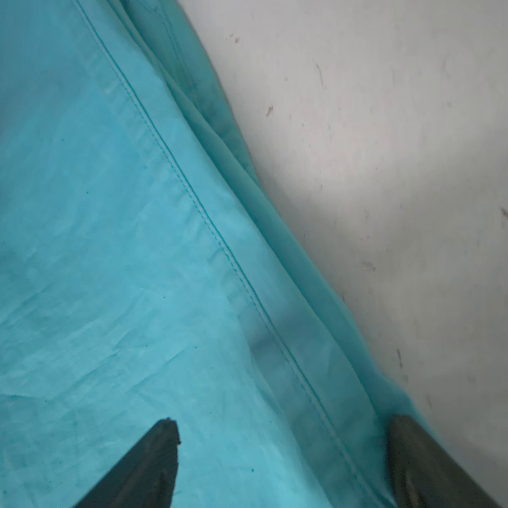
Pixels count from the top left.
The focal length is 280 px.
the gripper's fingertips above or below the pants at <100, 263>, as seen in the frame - Below.
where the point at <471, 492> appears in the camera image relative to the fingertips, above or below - Below.
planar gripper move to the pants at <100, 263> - 9.1 centimetres to the left and 1.8 centimetres up.
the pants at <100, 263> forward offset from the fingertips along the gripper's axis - 7.6 centimetres.
